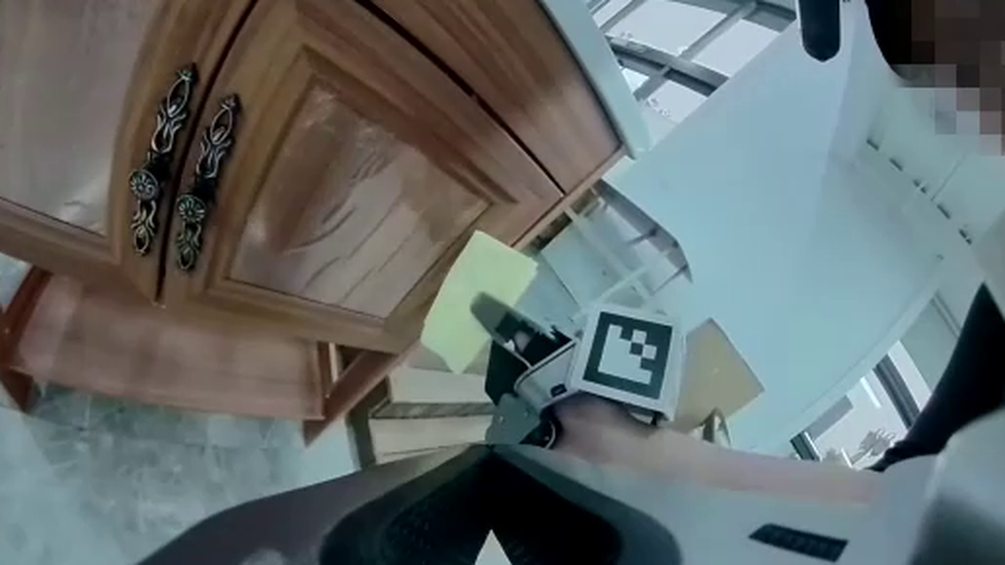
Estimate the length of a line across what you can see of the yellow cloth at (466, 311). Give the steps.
Actual size ≈ 13.2 cm
Opposite edges: (438, 354), (509, 247)
Size in pixels = √((509 − 438)² + (354 − 247)²) = 128 px
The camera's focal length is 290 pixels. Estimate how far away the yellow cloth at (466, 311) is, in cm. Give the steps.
Distance from the camera = focal length × actual size ÷ size in pixels = 290 × 13.2 ÷ 128 = 29.9 cm
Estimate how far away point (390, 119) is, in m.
0.17
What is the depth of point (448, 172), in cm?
21.6
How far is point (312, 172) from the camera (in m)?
0.18
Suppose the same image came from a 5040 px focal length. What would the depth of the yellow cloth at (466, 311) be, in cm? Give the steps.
Distance from the camera = focal length × actual size ÷ size in pixels = 5040 × 13.2 ÷ 128 = 519.8 cm
